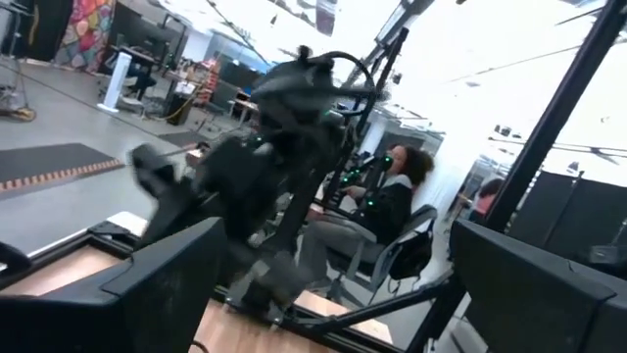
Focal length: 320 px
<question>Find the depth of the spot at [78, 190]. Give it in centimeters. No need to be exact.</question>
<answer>About 244 cm.</answer>
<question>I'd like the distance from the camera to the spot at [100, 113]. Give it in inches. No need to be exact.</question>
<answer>About 178 in.</answer>
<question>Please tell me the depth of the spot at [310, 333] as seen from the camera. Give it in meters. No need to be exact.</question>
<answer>About 0.67 m.</answer>
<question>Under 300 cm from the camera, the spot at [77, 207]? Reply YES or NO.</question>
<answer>YES.</answer>
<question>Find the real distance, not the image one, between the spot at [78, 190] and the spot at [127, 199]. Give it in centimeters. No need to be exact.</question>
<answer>About 34 cm.</answer>
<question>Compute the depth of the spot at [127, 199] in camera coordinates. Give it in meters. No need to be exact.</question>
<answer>About 2.63 m.</answer>
